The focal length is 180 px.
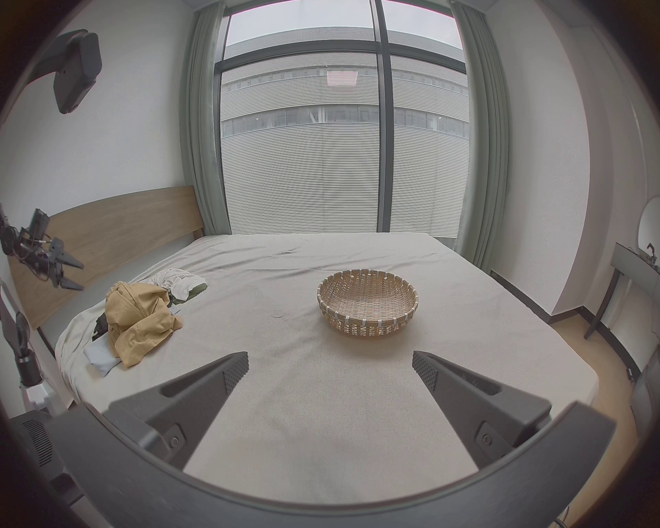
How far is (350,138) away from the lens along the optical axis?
1239 mm

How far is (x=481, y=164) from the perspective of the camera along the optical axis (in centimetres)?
100.5

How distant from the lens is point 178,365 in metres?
0.32

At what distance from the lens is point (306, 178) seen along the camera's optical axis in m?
1.37

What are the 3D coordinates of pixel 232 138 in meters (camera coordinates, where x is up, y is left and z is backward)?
(1.101, 0.846, -1.229)

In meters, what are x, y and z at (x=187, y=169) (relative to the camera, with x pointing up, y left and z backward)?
(0.825, 1.235, -1.169)

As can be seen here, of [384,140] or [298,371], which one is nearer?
[298,371]

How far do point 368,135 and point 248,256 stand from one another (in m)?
1.29

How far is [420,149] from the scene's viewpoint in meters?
1.15

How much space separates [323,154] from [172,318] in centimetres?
143.3

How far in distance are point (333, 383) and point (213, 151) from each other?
5.595 feet

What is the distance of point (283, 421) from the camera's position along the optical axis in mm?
240

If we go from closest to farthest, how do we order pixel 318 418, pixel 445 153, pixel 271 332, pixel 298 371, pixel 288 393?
1. pixel 318 418
2. pixel 288 393
3. pixel 298 371
4. pixel 271 332
5. pixel 445 153

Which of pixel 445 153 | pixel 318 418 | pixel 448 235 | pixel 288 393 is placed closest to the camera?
pixel 318 418

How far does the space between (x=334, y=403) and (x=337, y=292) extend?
1.111 feet

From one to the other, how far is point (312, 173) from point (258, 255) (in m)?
0.85

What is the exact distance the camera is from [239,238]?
131.1 centimetres

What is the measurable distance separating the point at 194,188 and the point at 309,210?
1.05 meters

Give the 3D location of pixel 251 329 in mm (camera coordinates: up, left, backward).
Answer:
(-179, 218, -456)

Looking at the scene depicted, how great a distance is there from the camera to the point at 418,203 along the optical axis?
1310 millimetres

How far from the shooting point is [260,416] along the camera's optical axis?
0.25 meters

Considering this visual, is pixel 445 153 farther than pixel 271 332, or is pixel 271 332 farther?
pixel 445 153

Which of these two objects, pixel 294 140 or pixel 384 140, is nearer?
pixel 384 140
